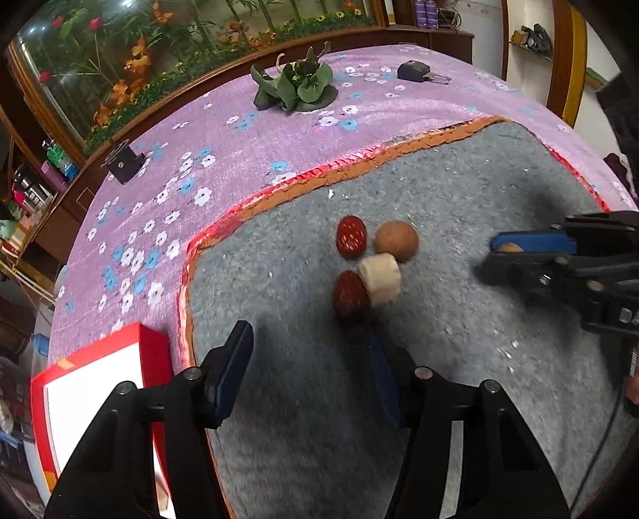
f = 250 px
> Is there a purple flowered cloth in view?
Yep
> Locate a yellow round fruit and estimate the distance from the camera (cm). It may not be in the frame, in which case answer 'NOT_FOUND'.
NOT_FOUND
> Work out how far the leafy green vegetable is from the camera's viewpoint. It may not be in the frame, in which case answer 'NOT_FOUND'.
Approximately 27.4 cm
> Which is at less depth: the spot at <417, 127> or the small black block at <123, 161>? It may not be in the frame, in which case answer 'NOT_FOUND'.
The spot at <417, 127>
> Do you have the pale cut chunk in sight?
Yep
